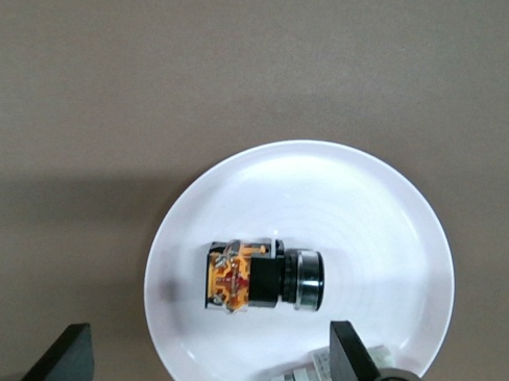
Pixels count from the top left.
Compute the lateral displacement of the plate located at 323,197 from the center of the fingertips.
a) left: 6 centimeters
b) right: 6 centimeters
b) right: 6 centimeters
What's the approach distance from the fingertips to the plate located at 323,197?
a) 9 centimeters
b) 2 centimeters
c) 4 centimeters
a) 9 centimeters
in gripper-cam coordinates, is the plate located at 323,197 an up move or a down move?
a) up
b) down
a) up
